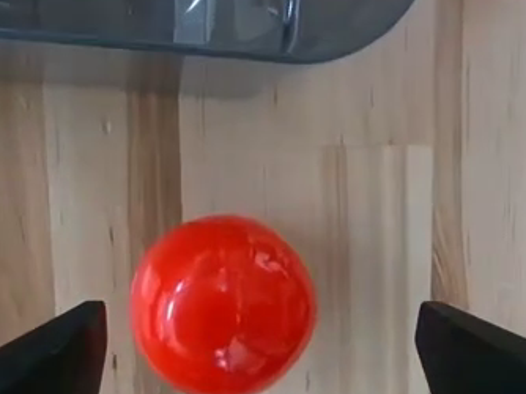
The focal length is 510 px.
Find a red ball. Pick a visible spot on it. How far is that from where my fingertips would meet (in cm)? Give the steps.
Where the fingertips would meet: at (274, 329), depth ≈ 11.0 cm
Red ball: at (222, 306), depth ≈ 13.9 cm
Forward = object depth - fingertip depth = 13.9 - 11.0 = 2.9 cm
Right of the fingertips ≈ -1.1 cm
Down from the fingertips ≈ -0.1 cm
Total distance = sqrt(forward^2 + right^2 + down^2) = sqrt(2.9^2 + (-1.1)^2 + (-0.1)^2) = 3.1 cm
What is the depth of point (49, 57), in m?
0.165
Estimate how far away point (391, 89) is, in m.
0.175
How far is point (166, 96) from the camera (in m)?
0.170
